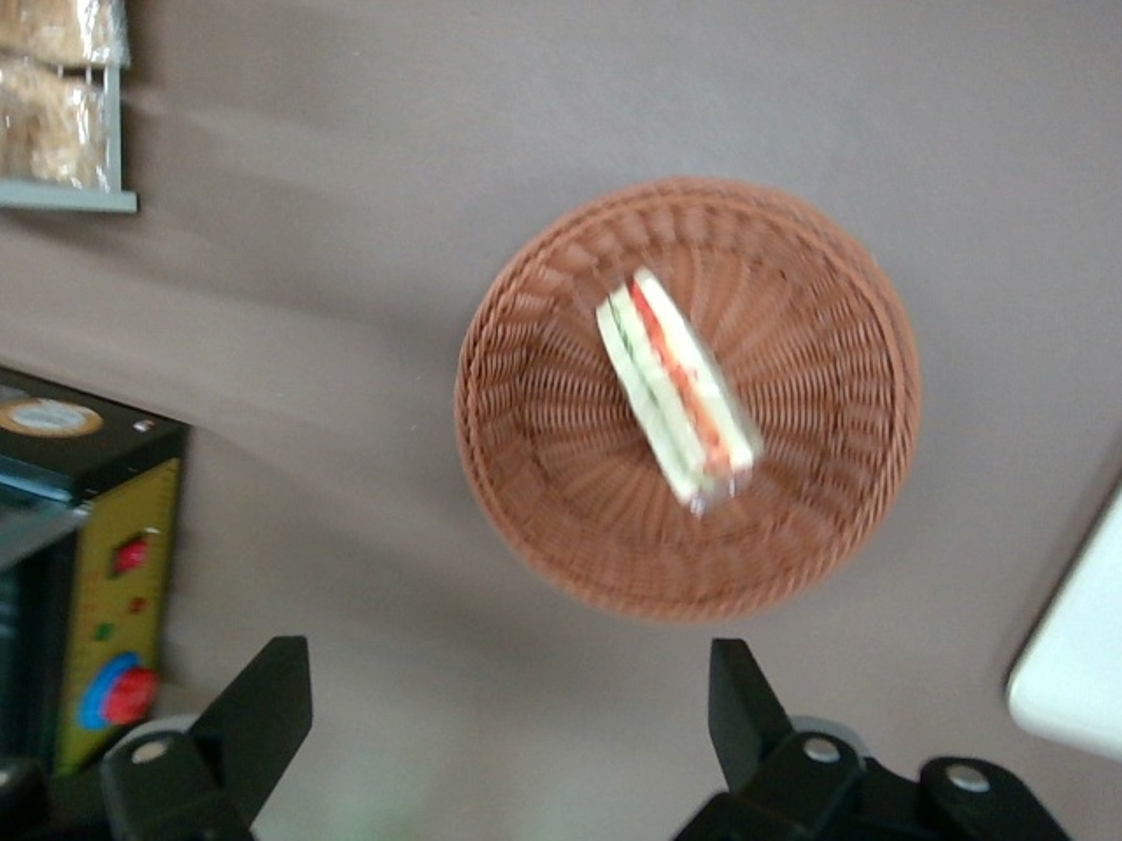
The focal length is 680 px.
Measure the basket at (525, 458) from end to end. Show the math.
True size ~ 29.4 cm
Edges: (480, 503), (897, 295)
Size in pixels = sqrt((897 - 480)**2 + (503 - 295)**2) = 466 px
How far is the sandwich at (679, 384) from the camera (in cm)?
38.8
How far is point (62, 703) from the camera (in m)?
0.467
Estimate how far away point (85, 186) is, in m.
0.435
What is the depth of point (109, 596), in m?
0.480
